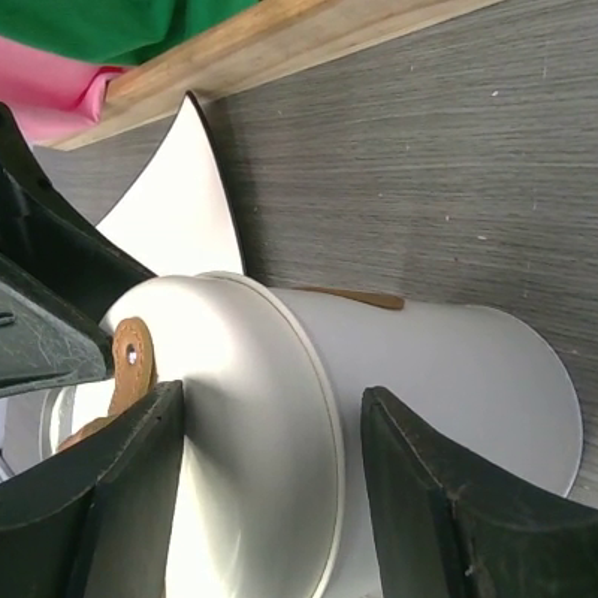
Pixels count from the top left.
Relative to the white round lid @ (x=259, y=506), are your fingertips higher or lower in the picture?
The fingertips are higher in the picture.
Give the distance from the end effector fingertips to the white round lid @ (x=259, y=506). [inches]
My estimate: 1.1 in.
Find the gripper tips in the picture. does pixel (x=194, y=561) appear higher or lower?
Pixel (x=194, y=561) is lower in the picture.
